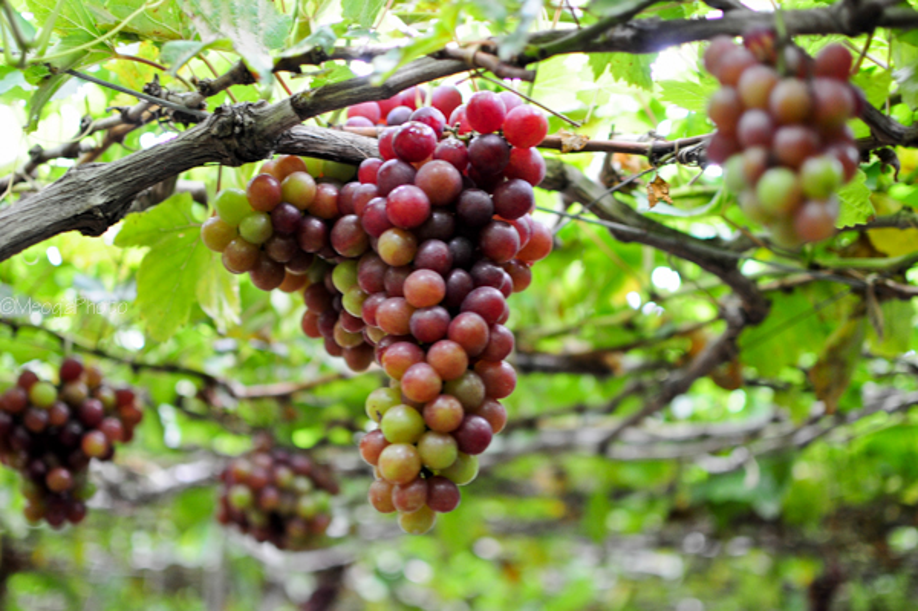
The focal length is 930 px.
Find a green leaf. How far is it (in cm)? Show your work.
Position in the image: (167, 264)
Endpoints: (166, 339), (167, 199)
Size in pixels = sqrt((167 - 166)**2 + (339 - 199)**2) = 140 px
True size ~ 8.0 cm
Depth = focal length * true size / size in pixels = 930 * 8.0 / 140 = 53.1 cm
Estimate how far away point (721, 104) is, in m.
0.312
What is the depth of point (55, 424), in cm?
65.6
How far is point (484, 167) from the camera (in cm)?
40.2
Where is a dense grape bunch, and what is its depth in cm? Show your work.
Position in the image: (409, 276)
Endpoints: (403, 92), (421, 530)
Size in pixels = sqrt((421 - 403)**2 + (530 - 92)**2) = 438 px
True size ~ 18.9 cm
Depth = focal length * true size / size in pixels = 930 * 18.9 / 438 = 40.1 cm
